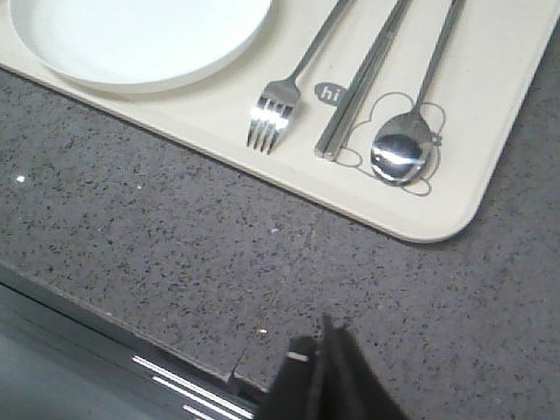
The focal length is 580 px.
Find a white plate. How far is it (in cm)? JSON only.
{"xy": [119, 21], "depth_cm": 41.4}
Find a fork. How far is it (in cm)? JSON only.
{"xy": [269, 115], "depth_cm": 36.7}
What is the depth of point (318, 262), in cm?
33.1
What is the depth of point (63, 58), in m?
0.395
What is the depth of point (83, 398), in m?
1.065
